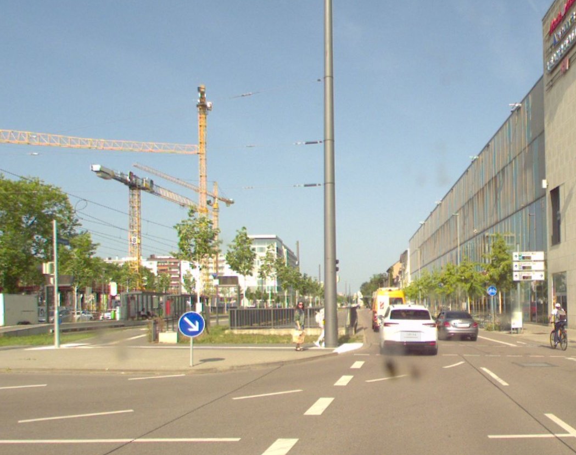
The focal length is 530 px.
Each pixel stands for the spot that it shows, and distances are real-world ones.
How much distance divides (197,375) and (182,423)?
5390 millimetres

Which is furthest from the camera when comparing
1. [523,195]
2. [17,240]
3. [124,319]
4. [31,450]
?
[17,240]

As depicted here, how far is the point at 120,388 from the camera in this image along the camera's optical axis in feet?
36.3

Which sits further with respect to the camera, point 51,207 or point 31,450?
point 51,207

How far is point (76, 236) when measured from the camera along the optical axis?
79732 mm

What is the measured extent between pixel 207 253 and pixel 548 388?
64.9 feet

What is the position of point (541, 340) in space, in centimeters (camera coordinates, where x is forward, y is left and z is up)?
(2325, -1215, -525)

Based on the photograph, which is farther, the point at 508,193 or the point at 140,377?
the point at 508,193

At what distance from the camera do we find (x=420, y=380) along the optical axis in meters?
11.0

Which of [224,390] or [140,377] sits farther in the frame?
[140,377]

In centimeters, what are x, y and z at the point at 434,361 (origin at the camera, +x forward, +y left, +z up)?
(1422, -414, -372)

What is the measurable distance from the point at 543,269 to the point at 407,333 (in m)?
24.6

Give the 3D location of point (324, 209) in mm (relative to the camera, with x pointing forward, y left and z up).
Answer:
(19453, -1475, 588)

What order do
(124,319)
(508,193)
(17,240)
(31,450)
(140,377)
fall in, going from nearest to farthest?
(31,450), (140,377), (508,193), (124,319), (17,240)

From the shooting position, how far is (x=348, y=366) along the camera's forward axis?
13.7m

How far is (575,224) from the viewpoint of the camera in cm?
2893

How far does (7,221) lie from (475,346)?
6195cm

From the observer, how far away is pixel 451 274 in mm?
52795

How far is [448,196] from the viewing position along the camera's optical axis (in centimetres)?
7476

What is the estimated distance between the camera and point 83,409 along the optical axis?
8821 mm

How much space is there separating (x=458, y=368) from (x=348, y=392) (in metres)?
4.53

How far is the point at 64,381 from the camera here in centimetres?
1220

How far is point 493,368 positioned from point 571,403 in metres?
5.12
